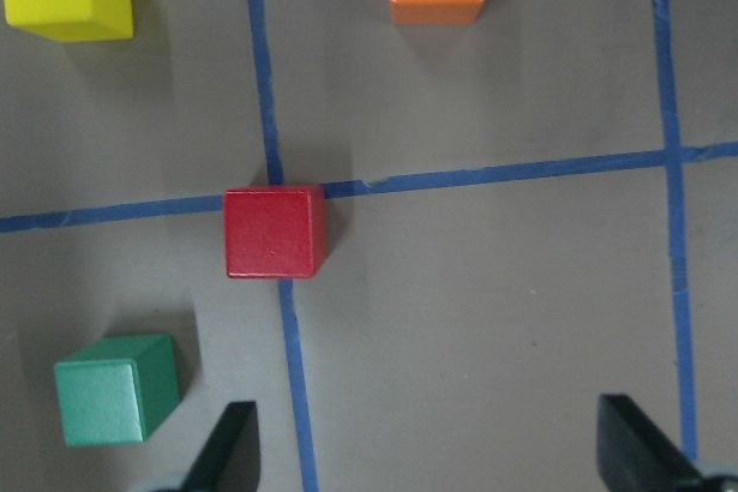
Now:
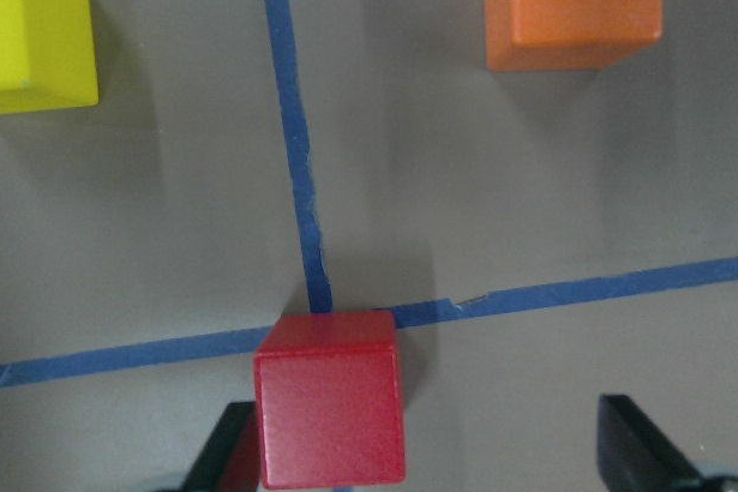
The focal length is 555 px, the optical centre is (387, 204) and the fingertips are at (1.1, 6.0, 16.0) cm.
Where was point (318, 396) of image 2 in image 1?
[262, 221]
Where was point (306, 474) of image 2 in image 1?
[252, 268]
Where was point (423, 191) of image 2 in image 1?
[346, 106]
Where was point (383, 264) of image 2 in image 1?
[318, 154]
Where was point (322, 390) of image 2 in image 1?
[265, 217]
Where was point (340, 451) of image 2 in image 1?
[274, 255]
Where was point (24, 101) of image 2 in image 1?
[87, 32]
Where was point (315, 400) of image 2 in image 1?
[260, 223]
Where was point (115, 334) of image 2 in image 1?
[139, 194]
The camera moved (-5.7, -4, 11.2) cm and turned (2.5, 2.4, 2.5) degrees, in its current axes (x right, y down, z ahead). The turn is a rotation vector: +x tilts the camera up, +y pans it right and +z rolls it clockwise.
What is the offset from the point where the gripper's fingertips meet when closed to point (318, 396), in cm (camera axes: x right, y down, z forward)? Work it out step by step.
Match in image 1: (262, 221)
Lens distortion: small
Corrected for the turn = (262, 221) rotated by (-2.5, -2.4, -2.5) degrees = (238, 252)
Disparity in y = 252 - 396 = -144 px
Pixels from centre = 252 - 204 = 48 px
Depth = (focal length × move down - pixels from centre × move ahead) / disparity = (555 × (-4) - 48 × 11.2) / (-144) = (-2220 - 537.6) / (-144) = -2757.6 / (-144) = 19.1 cm
Right of the camera = (x - centre x) × depth / focal length = (318 - 387) × 19.1 / 555 = -2.4 cm
Down from the camera = (y - centre y) × depth / focal length = (396 - 204) × 19.1 / 555 = 6.6 cm
Offset = (right, down, depth) - fingertips = (-2.4, 6.6, 19.1) - (1.1, 6.0, 16.0) = (-3.5, 0.6, 3.1) cm
If I closed now, would that point be between the fingertips? no
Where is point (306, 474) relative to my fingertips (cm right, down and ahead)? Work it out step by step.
Match in image 1: (252, 268)
Lens distortion: small
Corrected for the turn = (252, 268) rotated by (-2.5, -2.4, -2.5) degrees = (230, 300)
Disparity in y = 300 - 474 = -174 px
Pixels from centre = 300 - 204 = 96 px
Depth = (focal length × move down - pixels from centre × move ahead) / disparity = (555 × (-4) - 96 × 11.2) / (-174) = (-2220 - 1075.2) / (-174) = -3295.2 / (-174) = 18.9 cm
Right of the camera = (x - centre x) × depth / focal length = (306 - 387) × 18.9 / 555 = -2.8 cm
Down from the camera = (y - centre y) × depth / focal length = (474 - 204) × 18.9 / 555 = 9.2 cm
Offset = (right, down, depth) - fingertips = (-2.8, 9.2, 18.9) - (1.1, 6.0, 16.0) = (-3.9, 3.2, 2.9) cm
If I closed now, would that point be between the fingertips? no
